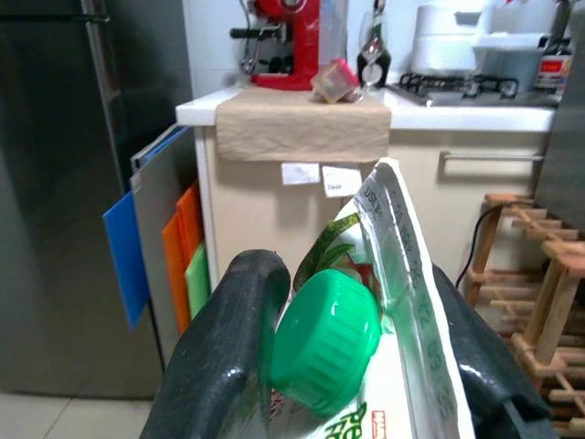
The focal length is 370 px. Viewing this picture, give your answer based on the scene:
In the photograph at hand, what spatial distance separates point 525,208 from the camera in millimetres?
707

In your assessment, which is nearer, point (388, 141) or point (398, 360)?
point (398, 360)

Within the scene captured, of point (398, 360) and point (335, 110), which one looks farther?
point (335, 110)

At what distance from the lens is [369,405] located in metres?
0.07

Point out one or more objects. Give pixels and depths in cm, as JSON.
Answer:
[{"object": "drink carton", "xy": [388, 303], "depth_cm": 8.3}, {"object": "green screw cap", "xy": [326, 341], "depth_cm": 7.3}]

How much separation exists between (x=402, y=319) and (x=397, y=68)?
4.103ft

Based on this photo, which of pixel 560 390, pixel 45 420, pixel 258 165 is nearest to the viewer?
pixel 560 390

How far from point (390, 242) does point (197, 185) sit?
816mm

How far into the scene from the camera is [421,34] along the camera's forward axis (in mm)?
962

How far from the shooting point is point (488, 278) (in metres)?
0.81

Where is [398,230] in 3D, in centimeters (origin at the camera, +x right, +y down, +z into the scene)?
(2.2, 0.3, 8.1)

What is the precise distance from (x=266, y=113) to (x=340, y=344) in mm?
665

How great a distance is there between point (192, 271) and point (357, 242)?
2.514 feet

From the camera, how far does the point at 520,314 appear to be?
70.9 cm

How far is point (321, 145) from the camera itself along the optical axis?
709mm

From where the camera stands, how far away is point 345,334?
0.07 m

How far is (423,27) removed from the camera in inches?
37.47

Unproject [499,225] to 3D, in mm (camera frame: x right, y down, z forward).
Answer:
(427, 16, 776)
